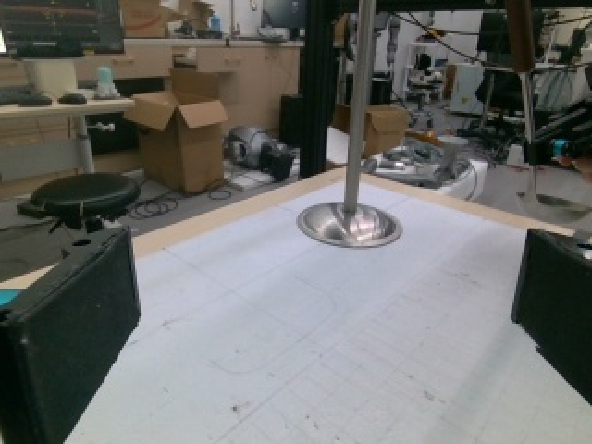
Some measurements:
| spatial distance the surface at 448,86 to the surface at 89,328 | 463.9cm |
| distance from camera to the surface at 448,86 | 418.0cm |
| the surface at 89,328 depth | 7.0cm |
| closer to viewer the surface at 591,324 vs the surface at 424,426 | The surface at 591,324 |
